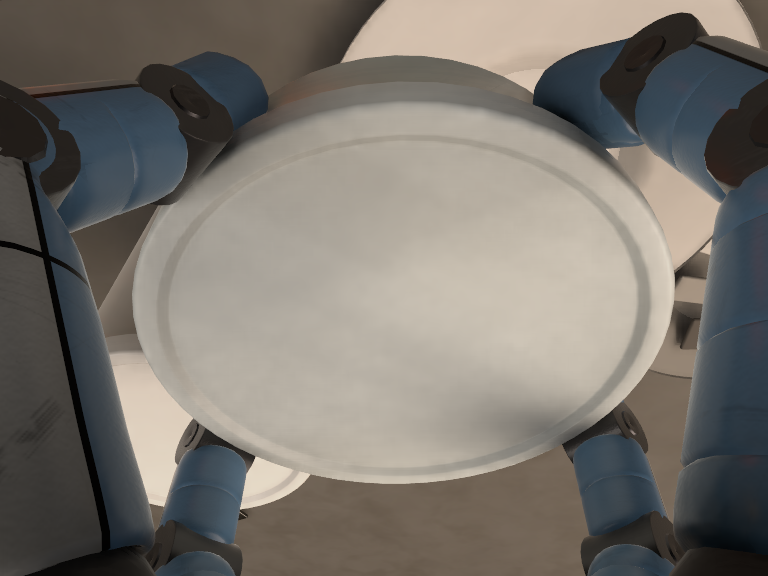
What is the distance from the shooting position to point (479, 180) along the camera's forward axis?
3.93 inches

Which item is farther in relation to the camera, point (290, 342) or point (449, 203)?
point (290, 342)

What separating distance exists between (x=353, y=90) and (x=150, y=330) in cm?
6.6

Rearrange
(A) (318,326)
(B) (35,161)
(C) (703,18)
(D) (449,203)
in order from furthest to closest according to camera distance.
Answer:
(C) (703,18) → (A) (318,326) → (D) (449,203) → (B) (35,161)

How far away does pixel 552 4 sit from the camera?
228 millimetres

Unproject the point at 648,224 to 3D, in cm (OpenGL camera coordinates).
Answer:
(4.8, 1.1, -10.4)

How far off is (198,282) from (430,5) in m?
0.171

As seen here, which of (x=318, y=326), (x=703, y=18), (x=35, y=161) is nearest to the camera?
(x=35, y=161)

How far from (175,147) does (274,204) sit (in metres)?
0.022

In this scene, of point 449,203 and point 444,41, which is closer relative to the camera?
point 449,203

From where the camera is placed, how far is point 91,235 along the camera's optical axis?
0.330m

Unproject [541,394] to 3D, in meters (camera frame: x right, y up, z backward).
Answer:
(0.038, -0.026, -0.140)

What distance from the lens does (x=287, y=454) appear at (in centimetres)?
15.5

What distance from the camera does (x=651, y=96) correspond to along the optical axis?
0.084 meters

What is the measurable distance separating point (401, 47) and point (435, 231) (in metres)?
0.163

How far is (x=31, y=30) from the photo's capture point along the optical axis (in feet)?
0.836

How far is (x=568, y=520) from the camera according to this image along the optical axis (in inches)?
21.37

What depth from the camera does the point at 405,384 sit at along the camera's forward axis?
13.7cm

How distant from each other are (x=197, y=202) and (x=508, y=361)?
0.248 ft

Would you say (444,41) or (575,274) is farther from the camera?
(444,41)

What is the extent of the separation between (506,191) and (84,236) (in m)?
0.300

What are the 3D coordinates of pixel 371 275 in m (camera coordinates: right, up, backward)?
(-0.002, 0.002, -0.114)

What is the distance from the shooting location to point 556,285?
116 millimetres
